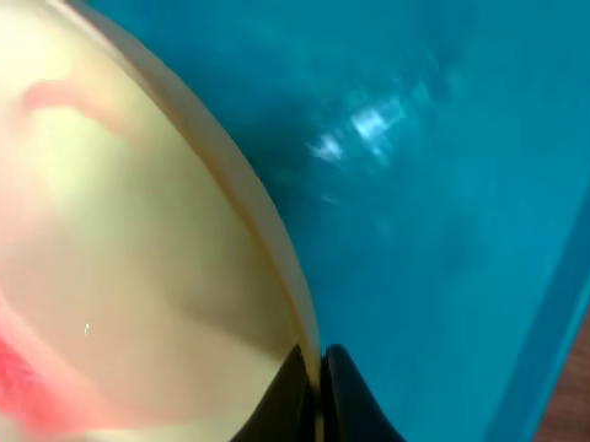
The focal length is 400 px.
Which one's further back, the pale yellow-green plate at x=89, y=270 or the turquoise tray at x=482, y=195?
Answer: the turquoise tray
In this image, is the surface at x=300, y=63 over 0.082 m away from the camera?
Answer: yes
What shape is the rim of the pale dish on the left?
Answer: Its rim is a smooth, rounded curve.
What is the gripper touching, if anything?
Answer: The rim of a pale dish
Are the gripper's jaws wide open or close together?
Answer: The gripper's jaws are close together.
Depth reading at the surface at x=355, y=284 (m)?
Answer: approximately 0.205 m
The surface at x=73, y=71 and the surface at x=17, y=361: which is further from the camera?
Answer: the surface at x=17, y=361
